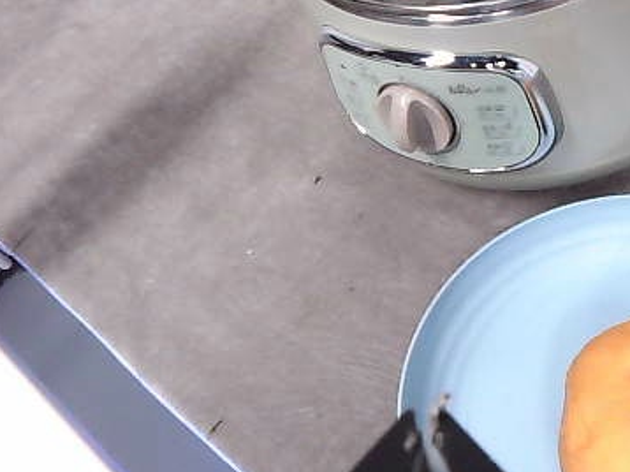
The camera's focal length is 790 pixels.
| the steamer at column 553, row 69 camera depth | 0.327 meters |
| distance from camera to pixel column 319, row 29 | 0.383 meters |
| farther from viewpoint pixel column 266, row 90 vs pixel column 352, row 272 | Pixel column 266, row 90 |
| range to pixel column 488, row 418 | 0.358 meters |
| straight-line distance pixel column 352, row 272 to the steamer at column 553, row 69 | 0.167 meters |
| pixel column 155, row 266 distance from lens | 0.507 meters |
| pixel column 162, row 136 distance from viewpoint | 0.571 meters |
